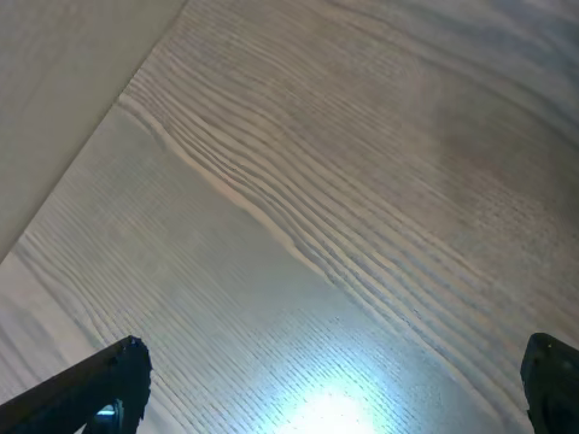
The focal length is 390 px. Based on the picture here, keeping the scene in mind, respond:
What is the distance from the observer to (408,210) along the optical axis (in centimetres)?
30.7

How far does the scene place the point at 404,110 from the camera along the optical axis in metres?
0.320

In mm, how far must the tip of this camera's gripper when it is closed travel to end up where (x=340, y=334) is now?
227

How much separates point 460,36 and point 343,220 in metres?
0.182

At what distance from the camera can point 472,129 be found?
0.980ft

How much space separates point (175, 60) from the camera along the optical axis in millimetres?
413

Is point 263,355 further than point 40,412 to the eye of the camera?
Yes

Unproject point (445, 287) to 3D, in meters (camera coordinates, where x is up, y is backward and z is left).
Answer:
(-0.054, -0.288, -0.119)

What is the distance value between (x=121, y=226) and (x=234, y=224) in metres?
0.125

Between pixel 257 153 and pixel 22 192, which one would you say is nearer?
pixel 257 153

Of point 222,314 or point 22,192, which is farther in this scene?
point 22,192

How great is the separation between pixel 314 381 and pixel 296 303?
0.209 feet

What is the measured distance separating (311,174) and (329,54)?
4.40 inches

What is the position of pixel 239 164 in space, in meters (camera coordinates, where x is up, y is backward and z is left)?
(0.048, -0.367, 0.045)

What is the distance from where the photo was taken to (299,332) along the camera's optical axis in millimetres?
323

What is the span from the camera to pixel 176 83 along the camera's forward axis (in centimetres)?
40.7

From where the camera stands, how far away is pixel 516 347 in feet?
0.868

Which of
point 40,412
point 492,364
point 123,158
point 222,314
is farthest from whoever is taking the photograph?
point 123,158

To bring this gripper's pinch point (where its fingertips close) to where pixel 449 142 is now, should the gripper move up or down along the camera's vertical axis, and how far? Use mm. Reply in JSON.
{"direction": "up", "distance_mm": 93}

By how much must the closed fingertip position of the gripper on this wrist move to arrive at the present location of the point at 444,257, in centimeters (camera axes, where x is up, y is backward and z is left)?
(0.3, -19.7, -11.1)

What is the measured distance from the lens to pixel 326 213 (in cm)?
33.0

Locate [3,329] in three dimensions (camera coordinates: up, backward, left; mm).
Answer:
(-118, -436, 298)

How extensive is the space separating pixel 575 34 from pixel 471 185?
143mm

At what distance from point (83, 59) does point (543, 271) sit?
17.80 inches

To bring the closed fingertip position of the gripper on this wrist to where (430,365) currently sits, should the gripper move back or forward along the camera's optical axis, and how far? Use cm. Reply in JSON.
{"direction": "forward", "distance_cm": 18.9}

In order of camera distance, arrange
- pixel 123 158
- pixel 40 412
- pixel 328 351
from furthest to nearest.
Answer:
pixel 123 158, pixel 328 351, pixel 40 412

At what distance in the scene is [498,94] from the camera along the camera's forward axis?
0.295m
